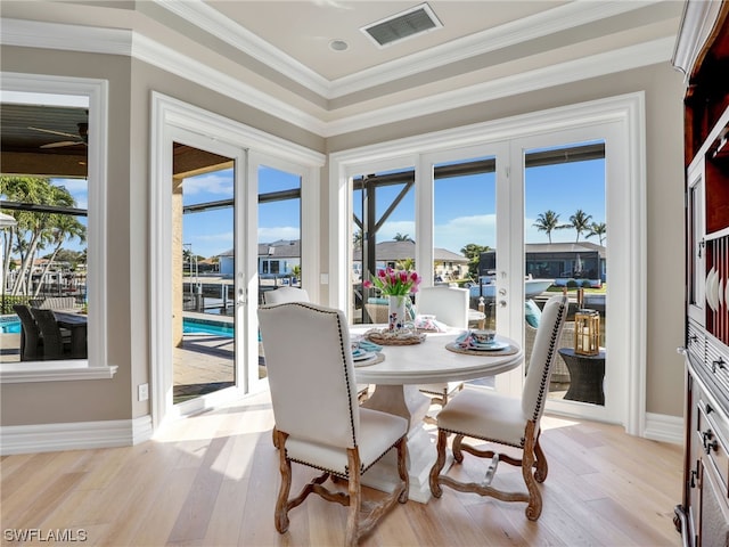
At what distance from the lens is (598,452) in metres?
2.37

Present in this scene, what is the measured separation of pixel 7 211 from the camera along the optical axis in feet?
8.63

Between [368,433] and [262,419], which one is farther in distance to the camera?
[262,419]

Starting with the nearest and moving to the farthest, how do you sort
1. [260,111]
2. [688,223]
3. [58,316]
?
[688,223] → [58,316] → [260,111]

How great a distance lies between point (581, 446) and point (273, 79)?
11.4ft

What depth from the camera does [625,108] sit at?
266 cm

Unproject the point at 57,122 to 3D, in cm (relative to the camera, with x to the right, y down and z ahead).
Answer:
(-250, -123, 316)

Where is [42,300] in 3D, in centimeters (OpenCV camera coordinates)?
(-227, 19, 274)

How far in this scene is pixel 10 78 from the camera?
2352mm

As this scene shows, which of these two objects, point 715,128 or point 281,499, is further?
point 281,499

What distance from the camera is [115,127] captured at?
249cm

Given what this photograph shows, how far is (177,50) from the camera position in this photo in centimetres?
267

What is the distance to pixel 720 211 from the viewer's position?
1332 millimetres

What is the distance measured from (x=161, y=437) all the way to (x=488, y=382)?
2.55 metres

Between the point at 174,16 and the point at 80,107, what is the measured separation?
0.90 metres

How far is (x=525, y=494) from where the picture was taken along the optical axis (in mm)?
1815

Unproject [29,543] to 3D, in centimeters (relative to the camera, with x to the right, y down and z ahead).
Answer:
(-140, 113, 162)

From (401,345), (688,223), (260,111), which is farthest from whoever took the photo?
(260,111)

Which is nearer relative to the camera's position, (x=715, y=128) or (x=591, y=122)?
(x=715, y=128)

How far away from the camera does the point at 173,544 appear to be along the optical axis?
1.60m

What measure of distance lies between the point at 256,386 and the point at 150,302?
1.34 m

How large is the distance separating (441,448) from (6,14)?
3444 millimetres

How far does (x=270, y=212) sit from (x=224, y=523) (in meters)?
2.64
